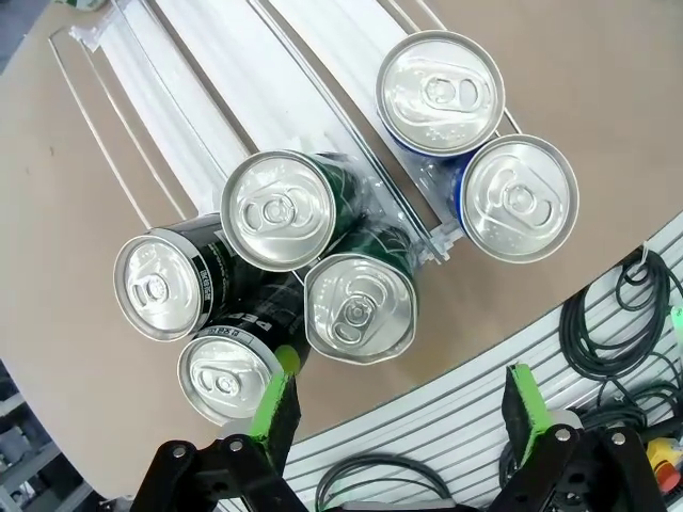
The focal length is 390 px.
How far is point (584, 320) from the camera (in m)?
0.412
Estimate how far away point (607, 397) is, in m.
0.430
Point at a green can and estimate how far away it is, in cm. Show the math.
Location: (290, 202)
Endpoints: (292, 152), (292, 269)
Size in pixels = 269 − 152 = 117 px
Real size ≈ 4.8 cm
Depth = focal length × real size / size in pixels = 390 × 4.8 / 117 = 16.0 cm
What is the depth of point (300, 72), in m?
0.269
